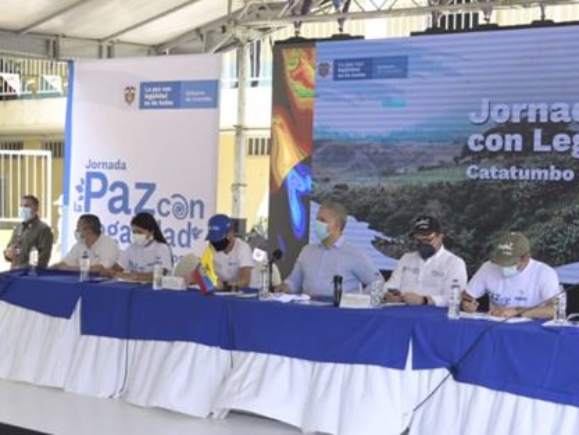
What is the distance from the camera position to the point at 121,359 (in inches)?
281

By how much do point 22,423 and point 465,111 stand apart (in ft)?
19.3

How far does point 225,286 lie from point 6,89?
578 inches

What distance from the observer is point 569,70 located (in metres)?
10.3

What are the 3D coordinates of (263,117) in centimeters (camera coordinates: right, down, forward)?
(-42, -157, 1890)

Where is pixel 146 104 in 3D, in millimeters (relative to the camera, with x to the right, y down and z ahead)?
(-1325, -1044, 11019)

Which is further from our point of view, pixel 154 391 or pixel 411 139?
pixel 411 139

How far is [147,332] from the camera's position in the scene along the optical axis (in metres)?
6.95

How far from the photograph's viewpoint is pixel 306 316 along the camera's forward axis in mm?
6302

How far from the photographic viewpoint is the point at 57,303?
7487 millimetres

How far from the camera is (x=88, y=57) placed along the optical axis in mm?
11722

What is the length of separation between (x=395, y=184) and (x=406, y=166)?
211 mm

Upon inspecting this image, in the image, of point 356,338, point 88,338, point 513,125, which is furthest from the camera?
point 513,125

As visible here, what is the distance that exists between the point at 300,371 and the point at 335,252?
1010 millimetres

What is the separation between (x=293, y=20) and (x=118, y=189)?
2.24m

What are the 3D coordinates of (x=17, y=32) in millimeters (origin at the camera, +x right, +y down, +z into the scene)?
(-2552, -1739, 11064)

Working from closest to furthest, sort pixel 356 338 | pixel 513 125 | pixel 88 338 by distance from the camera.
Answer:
1. pixel 356 338
2. pixel 88 338
3. pixel 513 125

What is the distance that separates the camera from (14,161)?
1878 cm

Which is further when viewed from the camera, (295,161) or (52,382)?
(295,161)

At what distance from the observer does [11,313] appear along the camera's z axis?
7830mm

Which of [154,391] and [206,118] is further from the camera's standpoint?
[206,118]

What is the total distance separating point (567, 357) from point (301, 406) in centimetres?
150

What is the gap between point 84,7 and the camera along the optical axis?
10.7 meters
